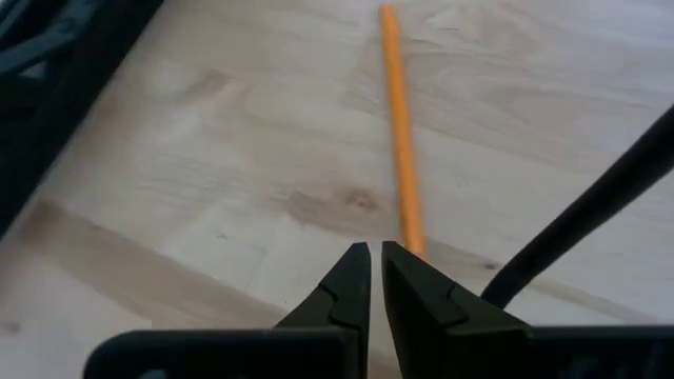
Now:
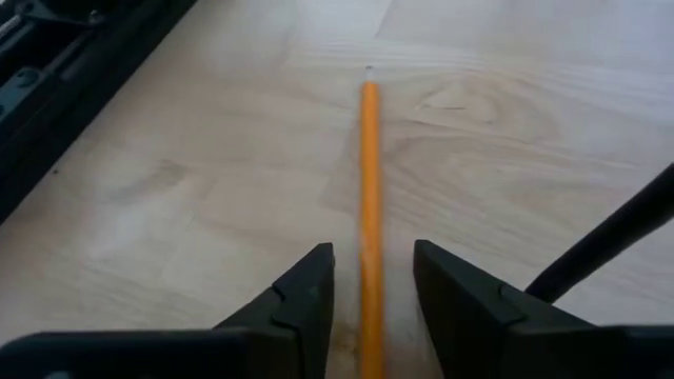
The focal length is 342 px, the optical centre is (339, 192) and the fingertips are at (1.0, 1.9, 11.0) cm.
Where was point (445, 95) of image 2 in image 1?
[443, 17]
